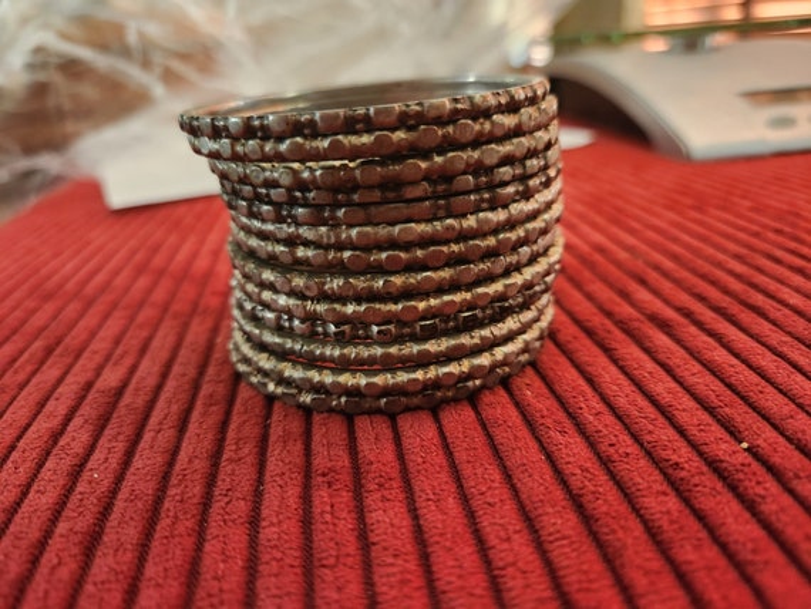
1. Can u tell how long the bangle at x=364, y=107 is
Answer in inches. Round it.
3 inches.
